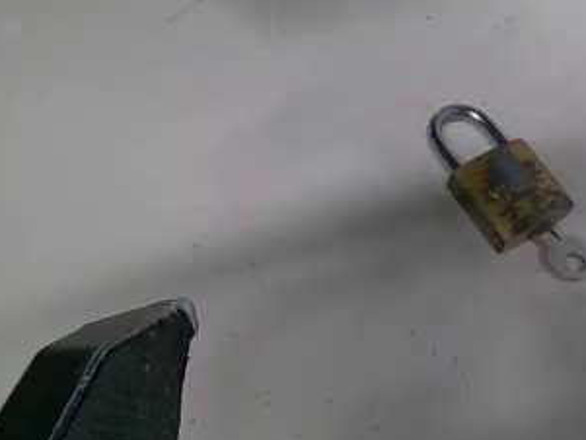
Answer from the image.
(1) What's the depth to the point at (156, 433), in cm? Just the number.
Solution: 8.7
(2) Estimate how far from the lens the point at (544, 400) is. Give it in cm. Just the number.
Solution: 17.0
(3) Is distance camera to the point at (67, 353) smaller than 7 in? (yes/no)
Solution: yes
